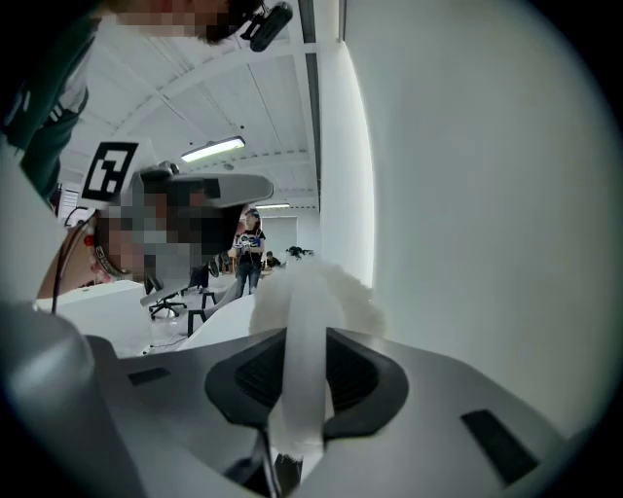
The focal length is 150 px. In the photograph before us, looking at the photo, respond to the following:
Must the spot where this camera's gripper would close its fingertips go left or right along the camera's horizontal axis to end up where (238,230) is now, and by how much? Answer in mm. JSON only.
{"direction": "left", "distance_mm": 87}

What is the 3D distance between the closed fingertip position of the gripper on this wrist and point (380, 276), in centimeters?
34.3

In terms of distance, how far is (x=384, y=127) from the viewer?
301 millimetres

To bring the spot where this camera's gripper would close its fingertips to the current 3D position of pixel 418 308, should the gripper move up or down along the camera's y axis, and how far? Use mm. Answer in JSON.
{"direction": "down", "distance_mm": 40}

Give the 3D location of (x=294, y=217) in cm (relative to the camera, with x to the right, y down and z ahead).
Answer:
(-47.4, -100.4, 411.5)

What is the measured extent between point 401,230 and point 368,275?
22.6cm

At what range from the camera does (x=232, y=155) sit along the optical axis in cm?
230.7

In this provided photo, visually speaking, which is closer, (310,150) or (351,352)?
(351,352)

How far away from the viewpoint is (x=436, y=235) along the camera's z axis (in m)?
0.17

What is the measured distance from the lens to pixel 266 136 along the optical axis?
76.47 inches

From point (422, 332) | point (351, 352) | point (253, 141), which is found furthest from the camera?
point (253, 141)

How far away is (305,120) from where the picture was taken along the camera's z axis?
147.4 cm

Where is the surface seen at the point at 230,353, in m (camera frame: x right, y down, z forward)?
(-0.039, 0.049, 0.058)

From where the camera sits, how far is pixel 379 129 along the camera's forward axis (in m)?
0.34

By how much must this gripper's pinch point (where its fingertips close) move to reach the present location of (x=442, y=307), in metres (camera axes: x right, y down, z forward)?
(0.178, 0.019, 0.041)

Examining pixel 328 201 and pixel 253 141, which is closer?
pixel 328 201

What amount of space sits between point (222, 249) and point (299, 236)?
4.01 metres

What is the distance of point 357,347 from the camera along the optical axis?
0.07 meters

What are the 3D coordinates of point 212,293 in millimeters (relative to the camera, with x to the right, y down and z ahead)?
(-967, 401, 1266)

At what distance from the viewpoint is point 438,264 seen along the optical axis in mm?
164

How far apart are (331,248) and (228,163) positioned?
2703mm

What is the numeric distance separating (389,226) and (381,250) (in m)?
0.08

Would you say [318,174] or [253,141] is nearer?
[253,141]

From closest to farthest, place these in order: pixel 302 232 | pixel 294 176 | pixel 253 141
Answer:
pixel 253 141, pixel 294 176, pixel 302 232

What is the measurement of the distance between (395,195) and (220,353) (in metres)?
0.37

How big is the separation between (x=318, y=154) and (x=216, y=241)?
272.3 centimetres

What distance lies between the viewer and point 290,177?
3381 millimetres
